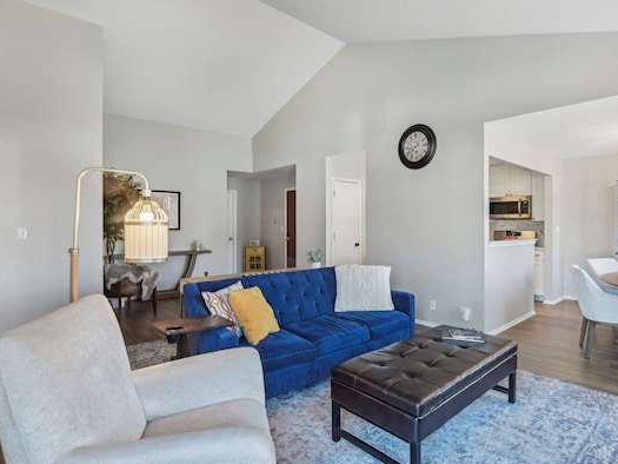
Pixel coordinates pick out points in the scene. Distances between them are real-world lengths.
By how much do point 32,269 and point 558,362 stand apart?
4.91 m

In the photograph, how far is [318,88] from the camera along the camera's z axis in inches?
224

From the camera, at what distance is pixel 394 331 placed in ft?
10.6

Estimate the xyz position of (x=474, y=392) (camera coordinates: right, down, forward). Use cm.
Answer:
(92, 89, 200)

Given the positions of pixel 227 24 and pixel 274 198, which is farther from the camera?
pixel 274 198

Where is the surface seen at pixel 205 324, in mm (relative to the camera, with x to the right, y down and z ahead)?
(-629, 569, 2337)

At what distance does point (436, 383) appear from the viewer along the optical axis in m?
1.81

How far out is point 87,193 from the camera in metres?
4.01

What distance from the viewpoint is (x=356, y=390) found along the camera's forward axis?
1935 millimetres

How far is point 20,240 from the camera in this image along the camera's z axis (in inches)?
144

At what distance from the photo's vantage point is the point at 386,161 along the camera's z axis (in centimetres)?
472

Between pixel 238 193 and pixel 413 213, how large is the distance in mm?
4527

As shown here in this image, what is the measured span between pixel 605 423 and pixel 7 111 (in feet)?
17.4

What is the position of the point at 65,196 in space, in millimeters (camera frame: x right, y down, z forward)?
(-2414, -357, 3890)

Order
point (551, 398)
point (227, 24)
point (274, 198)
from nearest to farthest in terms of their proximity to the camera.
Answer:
point (551, 398)
point (227, 24)
point (274, 198)

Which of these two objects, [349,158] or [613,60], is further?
[349,158]

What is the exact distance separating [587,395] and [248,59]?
5245 millimetres

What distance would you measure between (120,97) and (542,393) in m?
5.99

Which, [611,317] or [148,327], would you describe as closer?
[611,317]

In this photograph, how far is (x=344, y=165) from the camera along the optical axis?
20.2ft

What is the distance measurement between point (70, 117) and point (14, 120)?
437mm

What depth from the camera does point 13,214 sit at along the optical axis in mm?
3641

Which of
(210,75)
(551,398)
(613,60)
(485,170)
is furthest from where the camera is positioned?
(210,75)
